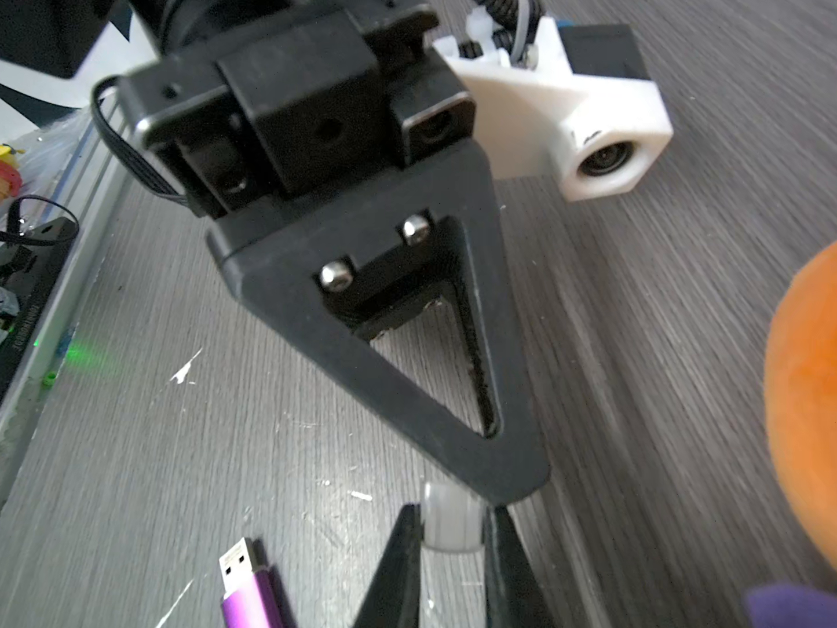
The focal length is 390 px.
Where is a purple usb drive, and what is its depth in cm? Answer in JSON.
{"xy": [252, 617], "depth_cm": 13.3}
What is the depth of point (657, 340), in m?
0.14
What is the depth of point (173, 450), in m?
0.19
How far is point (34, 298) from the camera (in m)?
0.27
